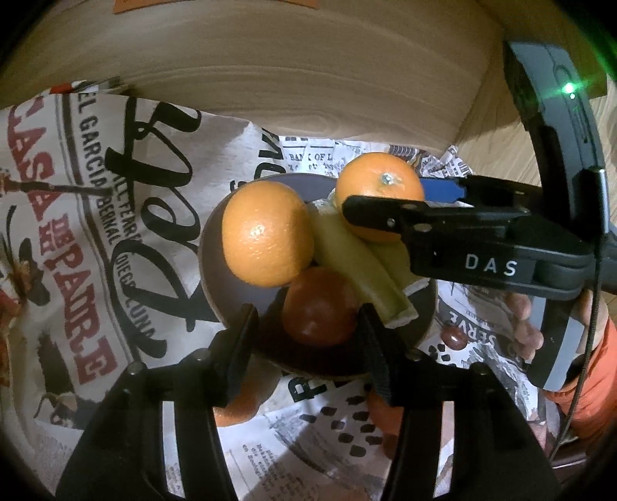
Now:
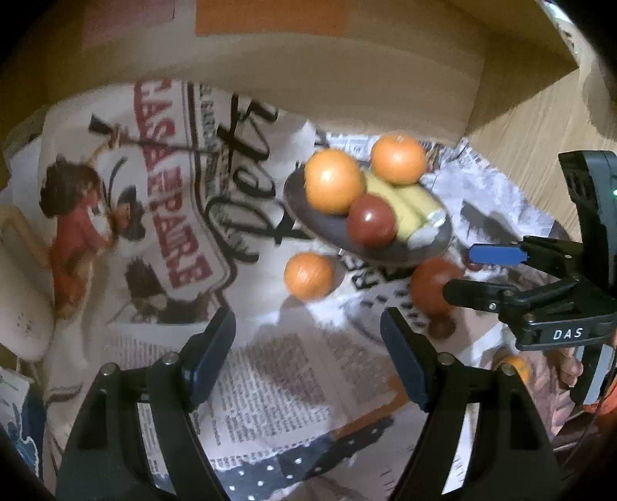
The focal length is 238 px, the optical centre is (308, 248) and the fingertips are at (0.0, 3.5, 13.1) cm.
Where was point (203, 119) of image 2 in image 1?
[85, 146]
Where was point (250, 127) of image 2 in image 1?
[158, 143]
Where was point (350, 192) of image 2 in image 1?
[291, 256]
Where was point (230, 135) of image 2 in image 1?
[125, 162]
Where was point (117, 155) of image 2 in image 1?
[6, 203]
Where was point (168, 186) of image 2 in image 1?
[59, 241]
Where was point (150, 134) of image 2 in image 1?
[30, 175]
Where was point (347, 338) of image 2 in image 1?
[279, 466]
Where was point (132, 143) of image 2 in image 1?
[16, 187]
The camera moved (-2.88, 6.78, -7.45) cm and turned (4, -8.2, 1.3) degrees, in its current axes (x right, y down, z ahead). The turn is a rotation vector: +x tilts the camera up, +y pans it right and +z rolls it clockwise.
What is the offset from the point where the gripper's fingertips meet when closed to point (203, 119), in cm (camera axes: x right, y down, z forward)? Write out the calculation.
Match in image 1: (85, 146)
Lens distortion: noticeable, but triangulation still works here
With the camera's turn undone = (85, 146) rotated by (-4, 8.2, -1.3) degrees = (144, 179)
Shift in y = 179 - 119 = 60 px
Pixels from centre = 179 - 248 = -69 px
Depth = (focal length × move down - pixels from centre × move ahead) / shift = (238 × 6.78 - (-69) × (-7.45)) / 60 = (1613.64 - 514.05) / 60 = 1099.59 / 60 = 18.3 cm
Right of the camera ≈ -9.8 cm
Down from the camera ≈ -12.1 cm
From the fingertips = (right, down, depth) - fingertips = (-9.8, -12.1, 18.3) - (0.0, 3.5, 13.1) = (-9.8, -15.6, 5.2) cm
Would the fingertips close on that exact spot? no
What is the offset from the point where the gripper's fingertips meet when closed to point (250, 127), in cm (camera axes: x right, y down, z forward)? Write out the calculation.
Match in image 1: (158, 143)
Lens distortion: too large to triangulate
Depth by eye ≈ 23.2 cm
Right of the camera ≈ -6.4 cm
Down from the camera ≈ -13.3 cm
From the fingertips = (right, down, depth) - fingertips = (-6.4, -13.3, 23.2) - (0.0, 3.5, 13.1) = (-6.4, -16.8, 10.1) cm
Would the fingertips close on that exact spot? no
